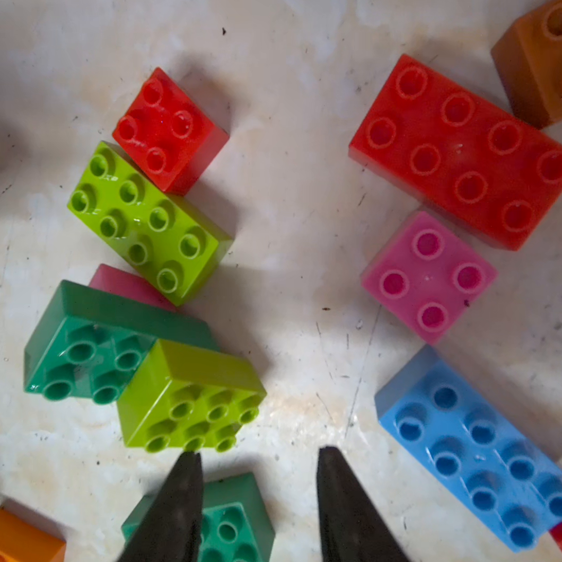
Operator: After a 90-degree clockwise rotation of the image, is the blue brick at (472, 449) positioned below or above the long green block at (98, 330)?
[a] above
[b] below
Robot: b
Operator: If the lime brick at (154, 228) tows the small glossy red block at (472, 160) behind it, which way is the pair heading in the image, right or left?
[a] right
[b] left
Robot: b
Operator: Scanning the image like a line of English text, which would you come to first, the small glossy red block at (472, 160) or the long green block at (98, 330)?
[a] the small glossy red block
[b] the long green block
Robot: b
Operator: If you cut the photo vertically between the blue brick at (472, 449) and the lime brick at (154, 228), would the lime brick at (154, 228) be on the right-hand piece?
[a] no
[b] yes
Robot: a
